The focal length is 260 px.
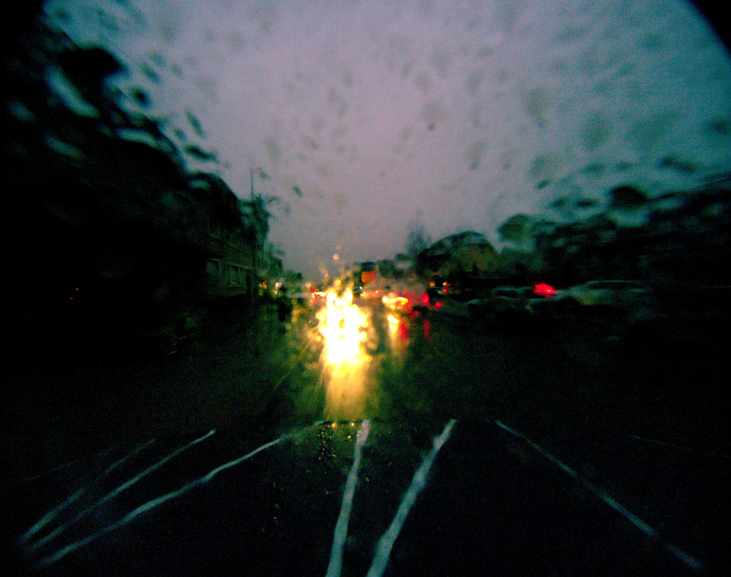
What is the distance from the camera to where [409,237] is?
75.3 ft

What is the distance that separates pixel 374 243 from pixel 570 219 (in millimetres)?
30796

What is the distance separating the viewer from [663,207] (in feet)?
84.1

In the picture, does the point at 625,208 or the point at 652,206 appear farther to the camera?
the point at 625,208

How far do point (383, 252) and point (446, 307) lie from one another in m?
21.1

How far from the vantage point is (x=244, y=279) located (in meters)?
22.1

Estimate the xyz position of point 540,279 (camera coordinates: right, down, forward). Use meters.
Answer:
(18.76, -1.27, 27.71)

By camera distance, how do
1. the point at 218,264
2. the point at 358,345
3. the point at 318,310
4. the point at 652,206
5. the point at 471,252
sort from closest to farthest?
the point at 358,345 → the point at 218,264 → the point at 318,310 → the point at 652,206 → the point at 471,252

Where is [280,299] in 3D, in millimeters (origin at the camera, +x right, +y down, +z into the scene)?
(-3929, 371, 11707)

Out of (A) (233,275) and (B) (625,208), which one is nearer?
(A) (233,275)

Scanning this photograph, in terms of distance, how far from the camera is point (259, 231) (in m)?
5.83

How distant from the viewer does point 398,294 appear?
1447 centimetres

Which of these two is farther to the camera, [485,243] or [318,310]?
[485,243]

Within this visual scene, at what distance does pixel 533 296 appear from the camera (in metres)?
10.2

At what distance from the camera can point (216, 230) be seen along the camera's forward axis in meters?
16.2

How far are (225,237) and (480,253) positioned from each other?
138 ft

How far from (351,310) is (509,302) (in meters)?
12.1

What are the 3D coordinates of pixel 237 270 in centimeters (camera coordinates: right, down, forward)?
(-1048, -165, 2079)

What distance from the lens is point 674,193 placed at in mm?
25759

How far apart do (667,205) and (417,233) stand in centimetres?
2602

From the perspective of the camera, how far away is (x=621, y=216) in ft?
97.0

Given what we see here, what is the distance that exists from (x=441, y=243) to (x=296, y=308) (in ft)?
125

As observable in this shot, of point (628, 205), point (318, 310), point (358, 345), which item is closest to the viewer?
point (358, 345)
